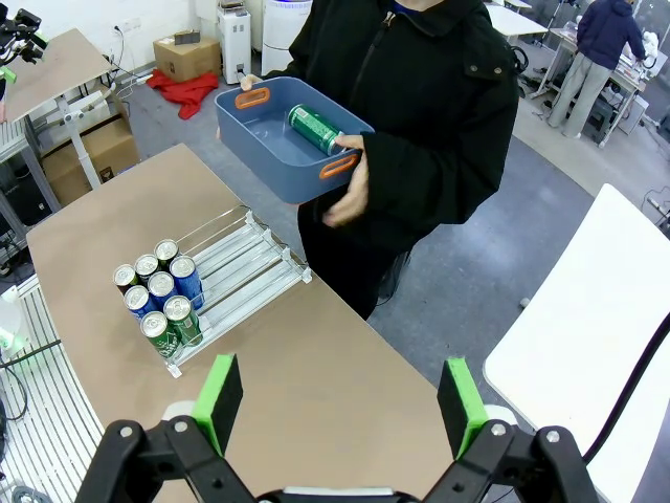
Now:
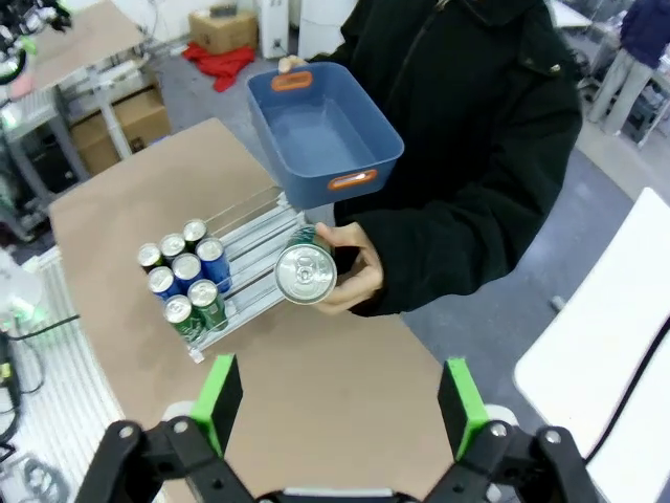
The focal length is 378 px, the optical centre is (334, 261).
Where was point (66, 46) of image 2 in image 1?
[36, 76]
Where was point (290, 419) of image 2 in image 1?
[269, 426]
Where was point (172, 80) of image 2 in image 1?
[138, 109]
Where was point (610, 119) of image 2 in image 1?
[571, 123]
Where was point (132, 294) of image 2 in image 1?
[110, 315]
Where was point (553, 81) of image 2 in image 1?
[498, 85]
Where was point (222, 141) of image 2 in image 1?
[189, 166]
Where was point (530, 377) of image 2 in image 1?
[500, 371]
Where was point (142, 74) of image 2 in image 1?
[110, 104]
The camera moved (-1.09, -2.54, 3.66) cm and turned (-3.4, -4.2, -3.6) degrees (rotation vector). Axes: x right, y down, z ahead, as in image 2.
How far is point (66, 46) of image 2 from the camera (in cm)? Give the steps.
Match in image 1: (36, 76)
Lens distortion: too large to triangulate
Depth ≈ 140.3 cm
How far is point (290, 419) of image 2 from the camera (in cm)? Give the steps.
Match in image 1: (269, 426)
Lens distortion: too large to triangulate
Depth ≈ 66.4 cm
